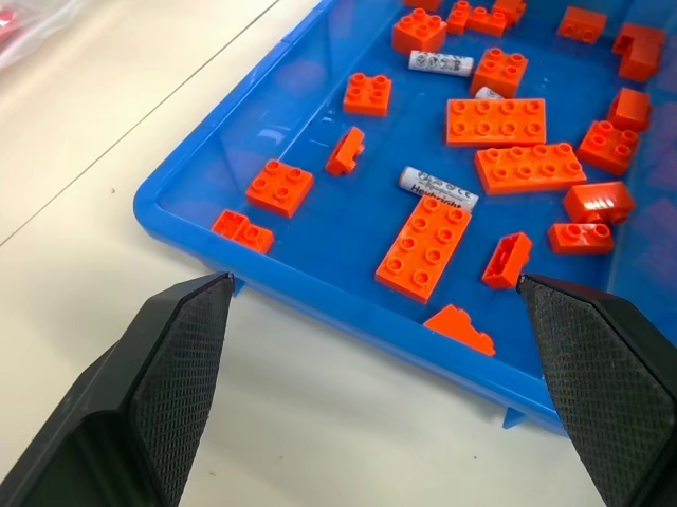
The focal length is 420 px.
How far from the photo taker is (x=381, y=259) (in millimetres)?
222

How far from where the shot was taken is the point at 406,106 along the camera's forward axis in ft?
0.93

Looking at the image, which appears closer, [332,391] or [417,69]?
[332,391]

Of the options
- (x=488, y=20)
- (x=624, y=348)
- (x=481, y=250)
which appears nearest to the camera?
(x=624, y=348)

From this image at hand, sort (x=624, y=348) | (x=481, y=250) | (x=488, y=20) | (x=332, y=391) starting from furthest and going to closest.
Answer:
(x=488, y=20)
(x=481, y=250)
(x=332, y=391)
(x=624, y=348)

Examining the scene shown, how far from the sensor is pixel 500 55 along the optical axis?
28.1 centimetres

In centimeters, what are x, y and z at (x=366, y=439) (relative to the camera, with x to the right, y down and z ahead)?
(1.3, 8.0, 18.3)

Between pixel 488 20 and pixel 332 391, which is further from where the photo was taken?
pixel 488 20

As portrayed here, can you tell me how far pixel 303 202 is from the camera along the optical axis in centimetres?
24.1

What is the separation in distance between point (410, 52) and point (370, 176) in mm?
123

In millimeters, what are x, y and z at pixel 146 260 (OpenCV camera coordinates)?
(-103, 1, 224)

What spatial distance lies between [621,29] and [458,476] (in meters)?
0.34

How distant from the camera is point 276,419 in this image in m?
0.19

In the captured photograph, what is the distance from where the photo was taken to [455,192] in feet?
0.76

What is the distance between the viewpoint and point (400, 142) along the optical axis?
0.27 metres

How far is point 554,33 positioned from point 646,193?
178 mm

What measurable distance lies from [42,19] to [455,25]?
31.8 centimetres

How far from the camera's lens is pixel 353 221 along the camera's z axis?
23.5 cm

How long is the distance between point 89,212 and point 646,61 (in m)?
0.38

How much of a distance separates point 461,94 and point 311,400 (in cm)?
22.7

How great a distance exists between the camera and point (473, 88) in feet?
0.93

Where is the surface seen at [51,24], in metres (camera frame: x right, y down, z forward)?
(-0.222, -0.181, 0.317)

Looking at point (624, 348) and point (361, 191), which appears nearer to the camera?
point (624, 348)
